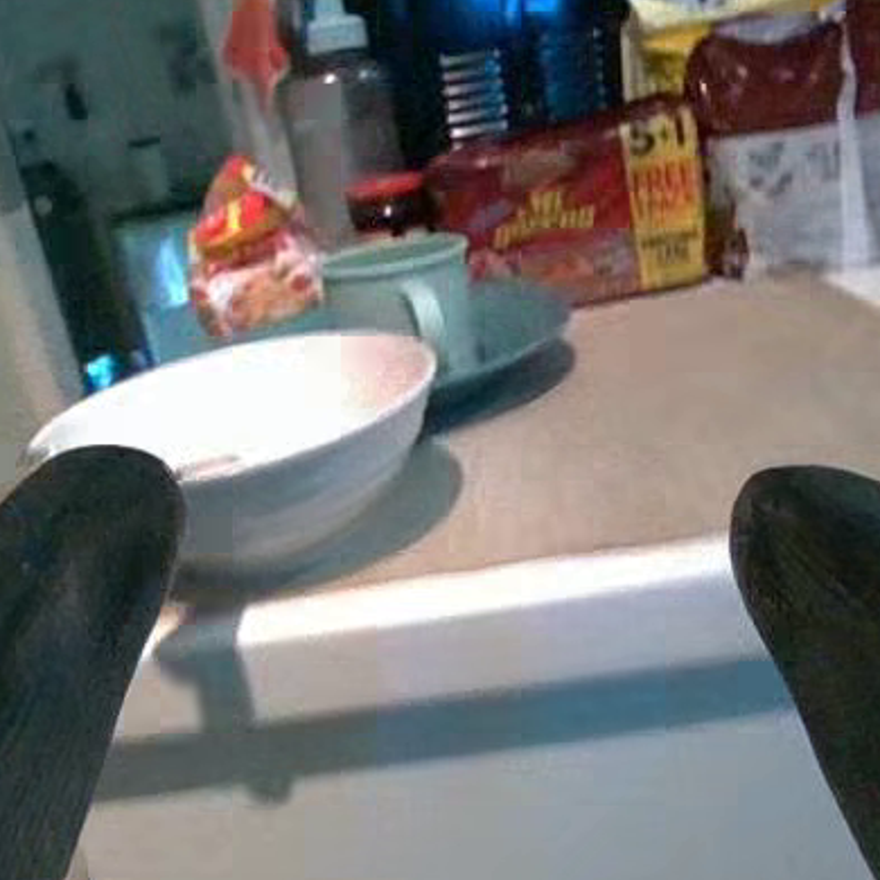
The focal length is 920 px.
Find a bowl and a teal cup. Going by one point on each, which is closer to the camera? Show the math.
Bowl: pixel (274, 463), depth ≈ 29.6 cm
Teal cup: pixel (405, 285), depth ≈ 45.3 cm
Comparison: 29.6 < 45.3
Answer: bowl
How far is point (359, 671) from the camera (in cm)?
31.5
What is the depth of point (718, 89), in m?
0.58
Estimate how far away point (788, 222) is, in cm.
58.3
